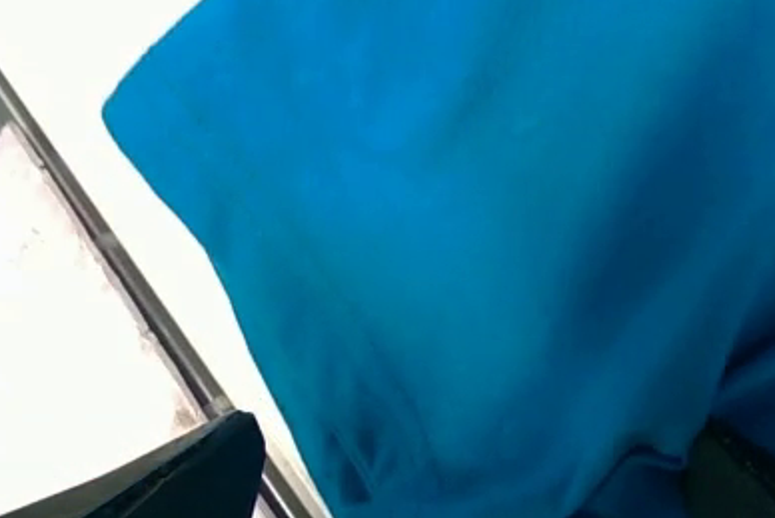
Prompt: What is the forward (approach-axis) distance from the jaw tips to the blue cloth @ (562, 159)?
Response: approx. 1.1 inches

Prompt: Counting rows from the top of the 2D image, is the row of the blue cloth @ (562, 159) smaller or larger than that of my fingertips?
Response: smaller

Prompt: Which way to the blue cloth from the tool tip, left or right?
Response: right

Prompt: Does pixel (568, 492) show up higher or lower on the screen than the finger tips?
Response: lower

